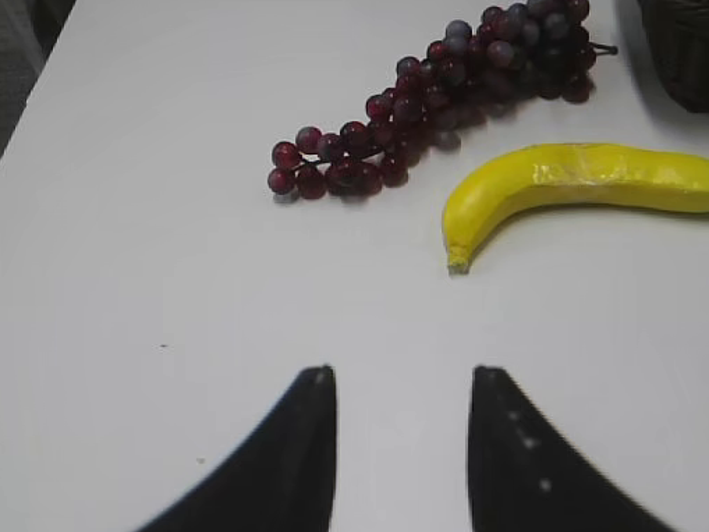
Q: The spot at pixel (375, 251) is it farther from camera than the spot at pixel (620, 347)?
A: yes
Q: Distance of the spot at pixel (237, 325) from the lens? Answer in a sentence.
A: In camera coordinates, the spot at pixel (237, 325) has a depth of 37.2 centimeters.
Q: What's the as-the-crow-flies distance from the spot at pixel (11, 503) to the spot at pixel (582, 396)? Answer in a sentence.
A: Between the spot at pixel (11, 503) and the spot at pixel (582, 396), the distance is 27.0 centimeters.
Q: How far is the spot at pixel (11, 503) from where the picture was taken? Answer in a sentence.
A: The range from the camera to the spot at pixel (11, 503) is 33.4 centimeters.
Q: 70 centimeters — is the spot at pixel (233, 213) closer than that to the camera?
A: yes
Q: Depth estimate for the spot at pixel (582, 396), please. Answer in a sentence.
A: The camera is separated from the spot at pixel (582, 396) by 32.2 centimeters.
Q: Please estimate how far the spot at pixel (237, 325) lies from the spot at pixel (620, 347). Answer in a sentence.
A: Measured in 3D, the distance from the spot at pixel (237, 325) to the spot at pixel (620, 347) is 19.7 centimeters.
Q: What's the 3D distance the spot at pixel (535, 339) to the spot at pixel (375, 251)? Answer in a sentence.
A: The vector from the spot at pixel (535, 339) to the spot at pixel (375, 251) has a length of 10.2 centimeters.
